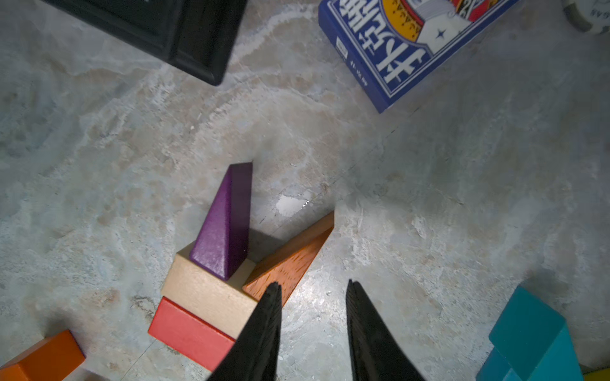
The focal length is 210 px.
What distance separates the brown wedge at <290, 257> from the camera?

12.2 centimetres.

How far back from the lens is the purple wedge at <225, 227>?

12.3 centimetres.

How far does the spot at pixel <241, 247> lie from the point of view of this shot?

13.9 centimetres.

Compute the depth of the spot at pixel <112, 16> in camera coordinates.

9.7 centimetres.

How far is the spot at pixel <172, 112> from where the picture was taken?

14.2 centimetres.

What is the distance between the camera and the spot at pixel <153, 190>?

14.9 centimetres.

